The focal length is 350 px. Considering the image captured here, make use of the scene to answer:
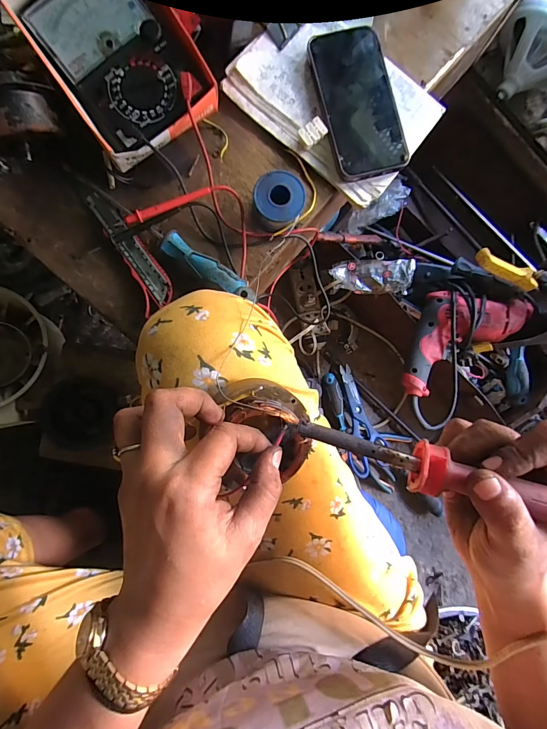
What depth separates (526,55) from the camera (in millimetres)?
525

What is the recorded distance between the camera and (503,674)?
26.7cm

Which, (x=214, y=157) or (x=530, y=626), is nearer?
(x=530, y=626)

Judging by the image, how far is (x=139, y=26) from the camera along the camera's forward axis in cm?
33.4

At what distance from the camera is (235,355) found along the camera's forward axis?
268mm

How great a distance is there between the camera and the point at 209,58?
390 millimetres

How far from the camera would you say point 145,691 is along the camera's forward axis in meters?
0.189

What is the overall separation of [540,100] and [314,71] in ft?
1.553

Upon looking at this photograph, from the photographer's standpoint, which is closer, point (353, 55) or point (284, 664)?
point (284, 664)

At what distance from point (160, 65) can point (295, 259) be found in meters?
0.259

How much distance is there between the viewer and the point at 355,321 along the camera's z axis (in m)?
0.707

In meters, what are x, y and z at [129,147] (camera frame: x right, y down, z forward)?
(-0.139, -0.211, 0.344)

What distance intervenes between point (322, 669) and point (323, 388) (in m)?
0.462

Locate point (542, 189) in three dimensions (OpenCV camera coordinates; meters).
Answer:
(0.436, -0.283, 0.574)

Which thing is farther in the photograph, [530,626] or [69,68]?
[69,68]

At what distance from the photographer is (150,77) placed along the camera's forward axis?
0.340m

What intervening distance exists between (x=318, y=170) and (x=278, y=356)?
9.46 inches

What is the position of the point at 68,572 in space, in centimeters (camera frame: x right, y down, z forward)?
(-20.6, 21.0, 35.8)

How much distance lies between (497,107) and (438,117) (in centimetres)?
26.6

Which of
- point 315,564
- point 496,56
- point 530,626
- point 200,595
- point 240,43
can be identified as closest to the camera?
point 200,595

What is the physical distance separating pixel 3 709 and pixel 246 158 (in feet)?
1.757

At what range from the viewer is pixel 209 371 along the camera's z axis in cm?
26.3

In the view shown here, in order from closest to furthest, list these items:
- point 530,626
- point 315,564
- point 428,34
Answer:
point 530,626
point 315,564
point 428,34
